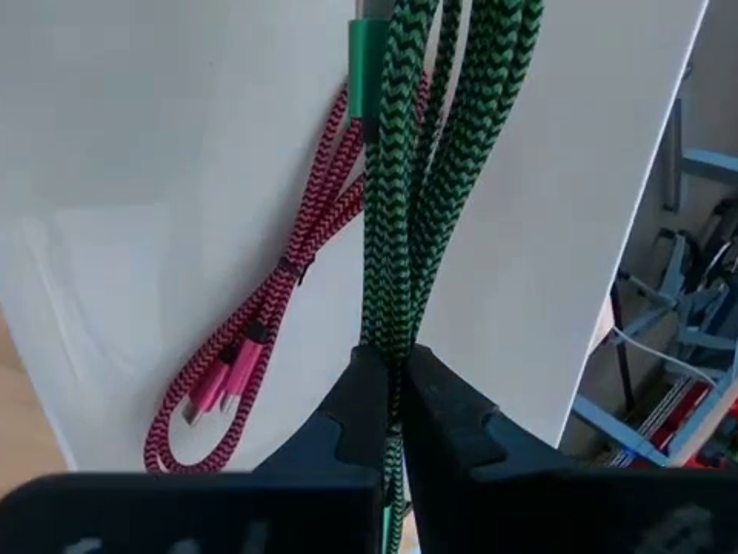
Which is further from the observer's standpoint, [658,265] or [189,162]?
[658,265]

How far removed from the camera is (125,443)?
0.174 meters

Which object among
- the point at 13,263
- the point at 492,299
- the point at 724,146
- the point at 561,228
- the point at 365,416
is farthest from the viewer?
the point at 724,146

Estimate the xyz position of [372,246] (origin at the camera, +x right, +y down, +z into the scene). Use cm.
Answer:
(0.1, -0.6, 9.5)

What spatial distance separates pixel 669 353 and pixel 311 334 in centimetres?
319.2

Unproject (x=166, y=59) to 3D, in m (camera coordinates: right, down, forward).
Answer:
(-0.055, -0.059, 0.133)

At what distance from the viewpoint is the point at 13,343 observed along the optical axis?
0.449 ft

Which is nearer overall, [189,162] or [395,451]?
[395,451]

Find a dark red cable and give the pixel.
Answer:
(262,333)

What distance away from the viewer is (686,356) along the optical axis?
9.102ft

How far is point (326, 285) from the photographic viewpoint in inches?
7.84

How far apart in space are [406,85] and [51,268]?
0.113m

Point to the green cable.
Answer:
[395,183]

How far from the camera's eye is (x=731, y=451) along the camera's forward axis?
1525mm

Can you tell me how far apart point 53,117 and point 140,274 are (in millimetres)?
51

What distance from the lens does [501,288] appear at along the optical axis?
176 millimetres

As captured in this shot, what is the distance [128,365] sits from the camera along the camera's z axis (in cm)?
16.2

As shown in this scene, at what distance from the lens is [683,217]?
286.7 centimetres

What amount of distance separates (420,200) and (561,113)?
6.9 centimetres
